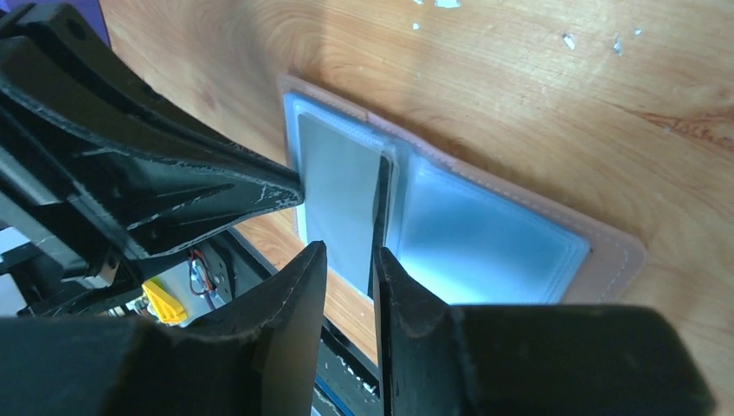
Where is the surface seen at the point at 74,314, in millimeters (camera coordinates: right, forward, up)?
(-253, 323, -95)

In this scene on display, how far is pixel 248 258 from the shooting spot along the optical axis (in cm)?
34.4

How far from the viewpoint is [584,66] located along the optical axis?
9.3cm

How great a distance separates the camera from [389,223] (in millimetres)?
163

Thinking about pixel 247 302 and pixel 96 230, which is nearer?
pixel 247 302

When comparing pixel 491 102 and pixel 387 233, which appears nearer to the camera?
pixel 491 102

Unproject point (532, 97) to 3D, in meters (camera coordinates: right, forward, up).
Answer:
(0.048, 0.105, 0.031)

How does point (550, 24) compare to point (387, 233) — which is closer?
point (550, 24)

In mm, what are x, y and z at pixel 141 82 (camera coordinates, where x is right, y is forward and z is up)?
(-96, 160, 53)

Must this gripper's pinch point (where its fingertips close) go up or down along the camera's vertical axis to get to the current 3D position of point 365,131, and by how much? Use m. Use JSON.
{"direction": "up", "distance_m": 0.048}

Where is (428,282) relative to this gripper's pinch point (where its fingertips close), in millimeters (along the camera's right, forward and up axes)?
(34, 11, -15)

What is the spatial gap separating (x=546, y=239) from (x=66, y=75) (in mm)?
173

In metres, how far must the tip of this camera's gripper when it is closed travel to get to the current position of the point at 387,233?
0.025

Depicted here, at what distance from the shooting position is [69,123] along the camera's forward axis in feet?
0.409

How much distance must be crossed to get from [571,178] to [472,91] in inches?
1.56

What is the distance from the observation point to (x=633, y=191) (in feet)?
0.315

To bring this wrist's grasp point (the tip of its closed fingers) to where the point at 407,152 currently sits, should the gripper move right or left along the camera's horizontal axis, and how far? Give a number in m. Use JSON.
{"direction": "right", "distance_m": 0.023}

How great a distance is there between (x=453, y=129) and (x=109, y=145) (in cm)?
12.5

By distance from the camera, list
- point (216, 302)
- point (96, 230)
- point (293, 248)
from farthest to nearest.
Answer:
1. point (216, 302)
2. point (293, 248)
3. point (96, 230)

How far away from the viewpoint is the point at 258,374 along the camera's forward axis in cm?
6.0

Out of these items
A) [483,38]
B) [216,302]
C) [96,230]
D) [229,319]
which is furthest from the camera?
[216,302]

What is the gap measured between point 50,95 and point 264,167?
83 millimetres

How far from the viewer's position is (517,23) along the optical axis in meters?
0.100

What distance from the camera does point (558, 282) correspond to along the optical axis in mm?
120

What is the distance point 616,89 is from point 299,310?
0.313ft

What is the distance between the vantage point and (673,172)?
8.8cm

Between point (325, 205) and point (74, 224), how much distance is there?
0.358ft
